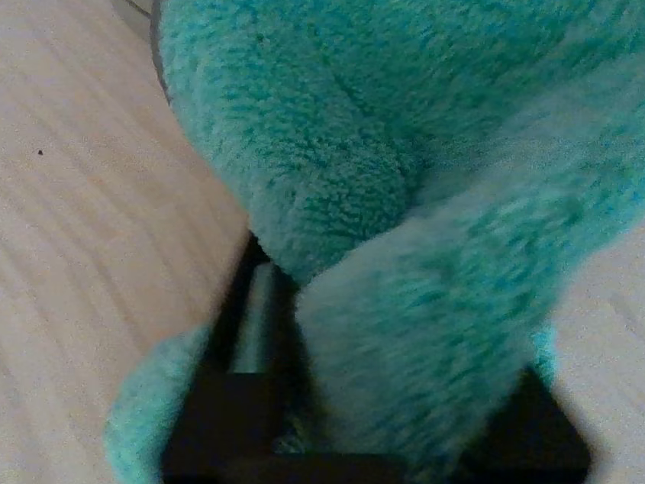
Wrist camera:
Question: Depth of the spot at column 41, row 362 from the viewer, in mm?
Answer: 173 millimeters

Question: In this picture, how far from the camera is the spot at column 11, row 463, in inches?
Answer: 6.3 inches

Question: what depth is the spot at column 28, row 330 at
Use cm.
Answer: 17.6 centimeters

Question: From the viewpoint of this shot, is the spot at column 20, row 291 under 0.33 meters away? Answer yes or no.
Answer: yes

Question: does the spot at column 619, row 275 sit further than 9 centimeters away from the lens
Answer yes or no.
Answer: yes

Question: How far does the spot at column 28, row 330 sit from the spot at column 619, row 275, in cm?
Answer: 22.8 centimeters

